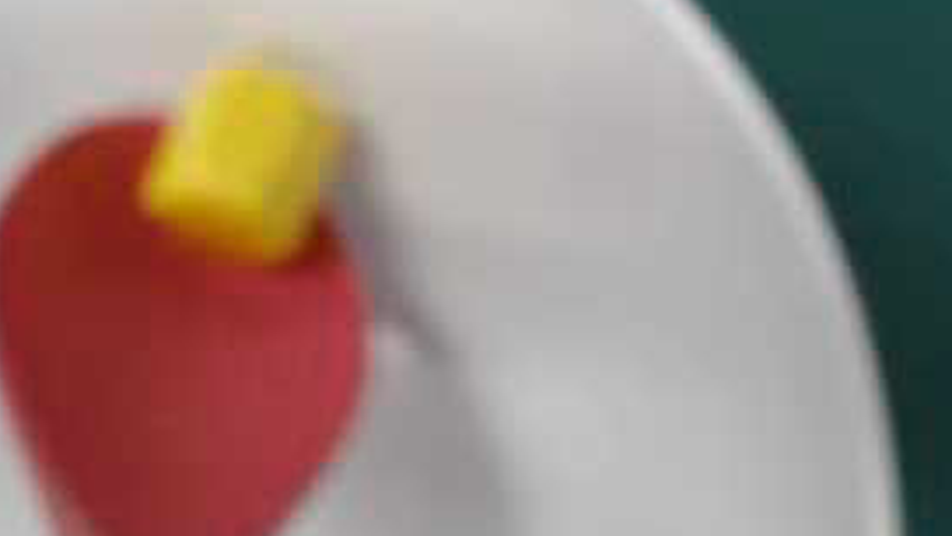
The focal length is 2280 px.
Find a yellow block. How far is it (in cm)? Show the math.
Position in the image: (236, 180)
Edge pixels: (204, 246), (290, 74)
Span in pixels = sqrt((290 - 204)^2 + (246 - 74)^2) = 192 px
Physical span ≈ 1.9 cm
Depth = focal length * physical span / span in pixels = 2280 * 1.9 / 192 = 22.6 cm
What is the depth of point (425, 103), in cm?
22.2
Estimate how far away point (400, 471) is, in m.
0.241
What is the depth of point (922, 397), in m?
0.257
